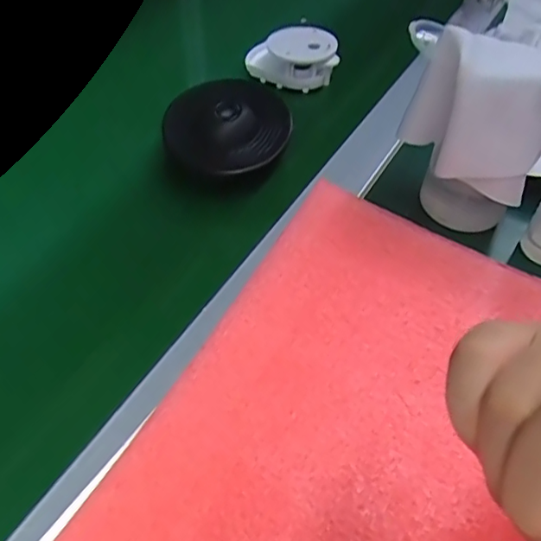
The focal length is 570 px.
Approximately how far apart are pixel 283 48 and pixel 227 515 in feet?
1.299

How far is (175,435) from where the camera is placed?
0.911 feet

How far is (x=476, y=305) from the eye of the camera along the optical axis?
1.119 feet

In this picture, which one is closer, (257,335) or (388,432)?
(388,432)

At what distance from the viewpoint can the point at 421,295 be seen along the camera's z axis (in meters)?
0.348

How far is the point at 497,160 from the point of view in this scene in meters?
0.358

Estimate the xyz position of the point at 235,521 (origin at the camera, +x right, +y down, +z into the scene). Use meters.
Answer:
(-0.016, 0.112, 0.254)

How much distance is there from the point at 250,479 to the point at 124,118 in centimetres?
92.4

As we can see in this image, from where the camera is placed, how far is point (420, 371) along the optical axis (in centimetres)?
31.1

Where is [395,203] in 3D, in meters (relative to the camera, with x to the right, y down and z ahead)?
(0.093, -0.050, 0.425)

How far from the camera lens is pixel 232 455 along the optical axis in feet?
0.902

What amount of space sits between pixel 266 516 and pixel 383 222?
204 millimetres

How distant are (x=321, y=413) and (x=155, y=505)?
9.1cm

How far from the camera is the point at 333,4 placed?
103.3 cm

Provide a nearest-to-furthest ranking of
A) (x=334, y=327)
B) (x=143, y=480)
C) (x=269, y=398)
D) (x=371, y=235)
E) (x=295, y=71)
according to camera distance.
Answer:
(x=143, y=480) < (x=269, y=398) < (x=334, y=327) < (x=371, y=235) < (x=295, y=71)

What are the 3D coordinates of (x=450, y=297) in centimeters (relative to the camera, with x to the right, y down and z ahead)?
(10.9, 1.7, 34.5)

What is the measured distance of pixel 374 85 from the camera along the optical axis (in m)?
1.051

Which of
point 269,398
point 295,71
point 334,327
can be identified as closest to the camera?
point 269,398

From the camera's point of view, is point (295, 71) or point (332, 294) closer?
point (332, 294)

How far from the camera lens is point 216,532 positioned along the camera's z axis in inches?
9.88

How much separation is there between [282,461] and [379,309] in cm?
11.1

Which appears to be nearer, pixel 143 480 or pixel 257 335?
pixel 143 480
